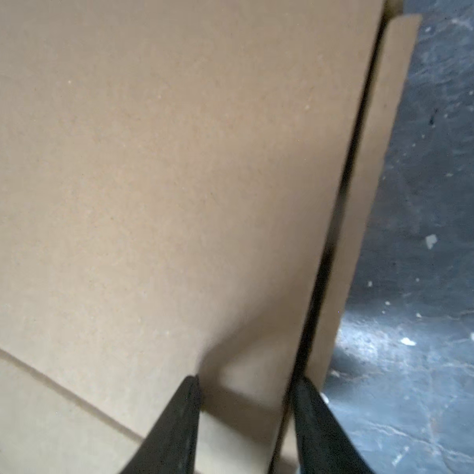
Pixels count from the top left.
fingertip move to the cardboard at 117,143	left: 4.7 cm / up: 7.2 cm / forward: 4.3 cm
